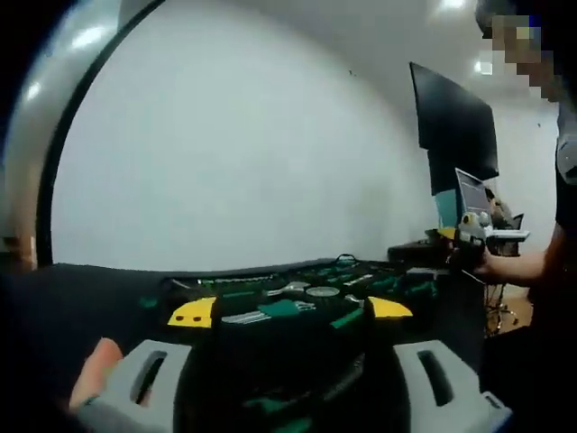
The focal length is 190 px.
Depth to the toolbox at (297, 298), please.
approx. 26cm

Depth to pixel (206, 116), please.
approx. 59cm

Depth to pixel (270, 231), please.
approx. 73cm

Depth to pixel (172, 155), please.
approx. 52cm

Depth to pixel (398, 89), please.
approx. 166cm

